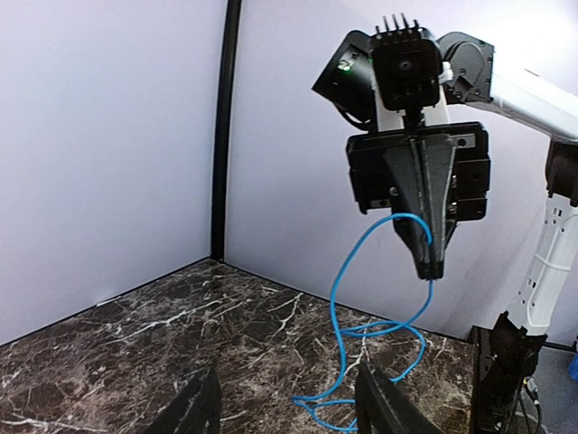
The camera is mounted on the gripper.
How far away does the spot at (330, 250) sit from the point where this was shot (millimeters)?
742 millimeters
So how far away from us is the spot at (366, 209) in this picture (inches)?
9.2 inches
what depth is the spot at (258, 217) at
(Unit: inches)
32.9 inches
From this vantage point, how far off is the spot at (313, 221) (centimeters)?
75.1 centimeters
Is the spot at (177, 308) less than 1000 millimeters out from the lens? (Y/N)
Y
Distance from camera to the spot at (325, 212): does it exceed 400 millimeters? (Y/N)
Y
